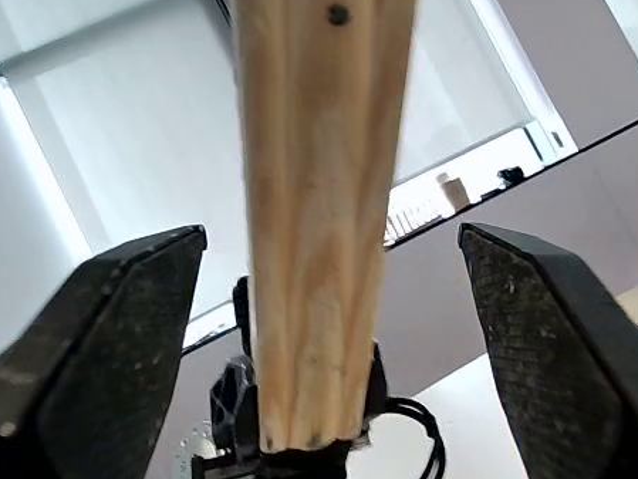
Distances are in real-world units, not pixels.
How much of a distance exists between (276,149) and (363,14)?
0.030 meters

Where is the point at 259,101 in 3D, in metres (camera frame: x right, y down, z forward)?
(-0.012, -0.027, 0.084)

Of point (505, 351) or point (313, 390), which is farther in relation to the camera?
point (313, 390)

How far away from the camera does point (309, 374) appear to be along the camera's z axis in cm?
11.9

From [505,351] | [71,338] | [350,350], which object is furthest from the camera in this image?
[350,350]

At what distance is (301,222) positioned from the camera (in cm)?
9.6

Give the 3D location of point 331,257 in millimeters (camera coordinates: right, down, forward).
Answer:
(3, 4, 101)

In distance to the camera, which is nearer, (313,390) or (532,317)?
(532,317)

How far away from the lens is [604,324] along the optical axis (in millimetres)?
60

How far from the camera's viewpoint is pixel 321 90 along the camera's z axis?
8.3 cm

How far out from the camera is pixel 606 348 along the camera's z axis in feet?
0.188

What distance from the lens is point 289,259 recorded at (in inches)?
3.94

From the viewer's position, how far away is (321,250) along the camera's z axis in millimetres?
100

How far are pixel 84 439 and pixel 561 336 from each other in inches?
2.72

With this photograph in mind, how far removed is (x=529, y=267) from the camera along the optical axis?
72 millimetres

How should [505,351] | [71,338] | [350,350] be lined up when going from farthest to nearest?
[350,350] → [505,351] → [71,338]

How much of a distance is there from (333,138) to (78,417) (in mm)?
63

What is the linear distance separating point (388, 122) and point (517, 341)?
0.048 metres

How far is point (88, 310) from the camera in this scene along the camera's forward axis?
2.48 inches

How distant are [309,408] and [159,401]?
0.057m

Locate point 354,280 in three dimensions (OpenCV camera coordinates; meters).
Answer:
(0.009, 0.010, 0.107)
